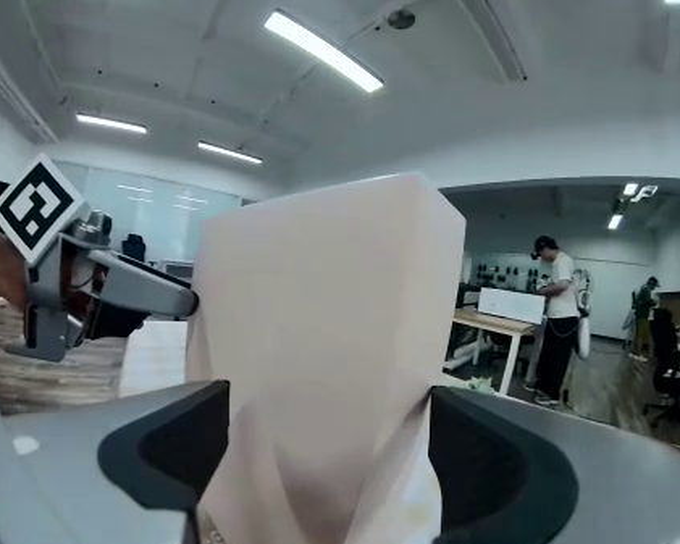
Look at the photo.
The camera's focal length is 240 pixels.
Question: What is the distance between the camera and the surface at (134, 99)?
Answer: The depth is 2.93m.

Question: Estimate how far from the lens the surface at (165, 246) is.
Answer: Depth: 4.31m.

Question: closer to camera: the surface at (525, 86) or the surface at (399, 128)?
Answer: The surface at (525, 86).

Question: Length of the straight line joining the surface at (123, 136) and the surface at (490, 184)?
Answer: Roughly 6.13m.

